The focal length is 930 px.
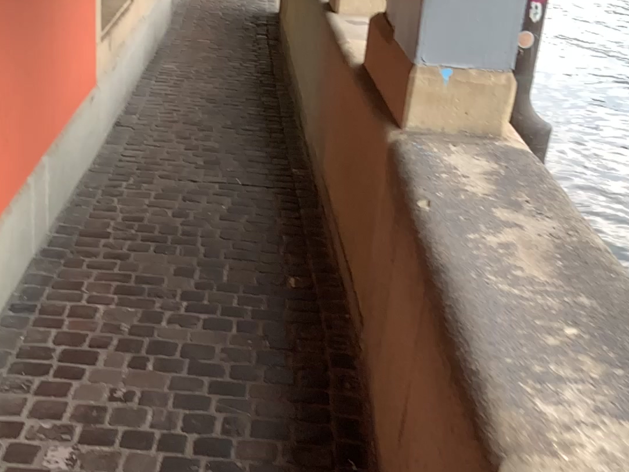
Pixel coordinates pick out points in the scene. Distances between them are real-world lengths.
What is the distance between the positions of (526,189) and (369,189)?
1.69 feet

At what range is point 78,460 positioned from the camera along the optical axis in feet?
7.19

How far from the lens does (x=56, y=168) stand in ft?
11.7

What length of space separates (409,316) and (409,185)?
0.42 m

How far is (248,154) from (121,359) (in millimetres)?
2105

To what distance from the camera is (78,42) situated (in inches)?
153

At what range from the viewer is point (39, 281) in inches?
121

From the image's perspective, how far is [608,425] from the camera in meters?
1.38

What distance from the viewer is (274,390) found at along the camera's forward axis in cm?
260

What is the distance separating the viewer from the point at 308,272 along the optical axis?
11.1 ft

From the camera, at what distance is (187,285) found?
3159 millimetres

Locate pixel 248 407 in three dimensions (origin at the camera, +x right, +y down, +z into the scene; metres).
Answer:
(-0.18, 0.47, 2.50)

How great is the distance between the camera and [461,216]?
2117mm

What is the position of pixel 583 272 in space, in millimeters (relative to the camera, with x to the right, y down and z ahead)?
(539, 74, 1897)

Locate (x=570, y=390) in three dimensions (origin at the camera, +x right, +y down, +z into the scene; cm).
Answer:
(40, 24, 146)
